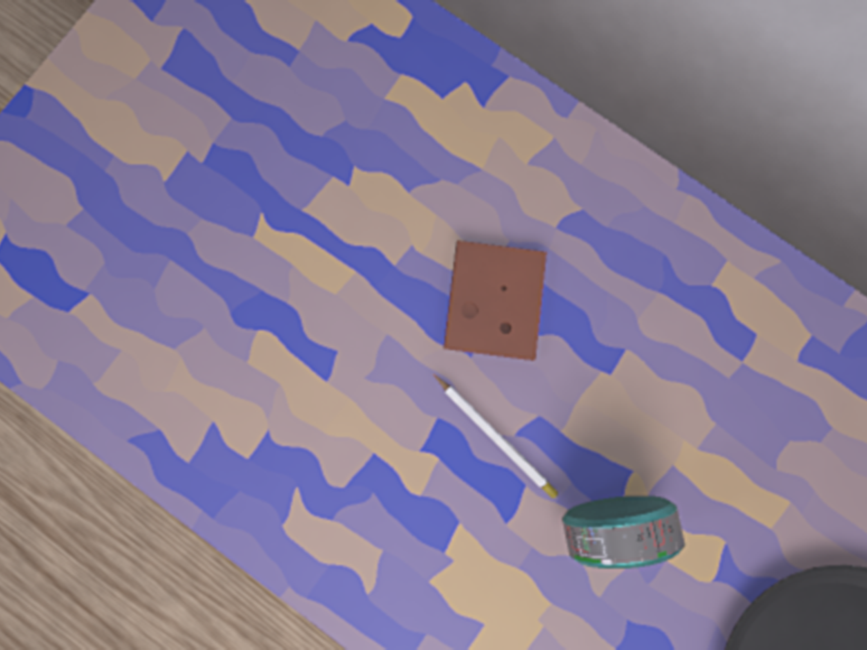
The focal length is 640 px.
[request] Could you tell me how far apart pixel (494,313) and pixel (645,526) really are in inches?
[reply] about 7.9 in
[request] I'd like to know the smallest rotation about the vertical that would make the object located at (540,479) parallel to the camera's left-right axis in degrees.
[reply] about 45 deg
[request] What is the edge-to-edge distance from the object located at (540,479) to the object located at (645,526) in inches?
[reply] about 0.6 in
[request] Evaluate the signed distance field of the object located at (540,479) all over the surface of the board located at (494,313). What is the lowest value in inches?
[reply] about 0.9 in
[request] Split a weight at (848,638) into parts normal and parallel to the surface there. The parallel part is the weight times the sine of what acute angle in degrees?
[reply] about 0 deg
